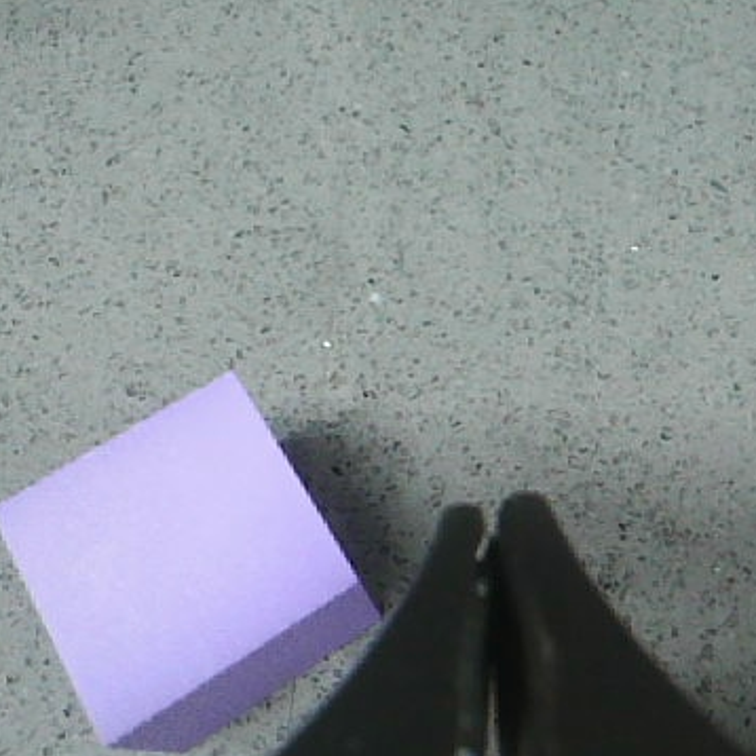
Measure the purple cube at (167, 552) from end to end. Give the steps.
Real size: about 7.6 cm
Opposite edges: (105, 444), (255, 703)
Size in the image = sqrt((255 - 105)^2 + (703 - 444)^2) = 299 px
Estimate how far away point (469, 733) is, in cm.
7.6
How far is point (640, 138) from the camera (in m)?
0.349
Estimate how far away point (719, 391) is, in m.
0.312
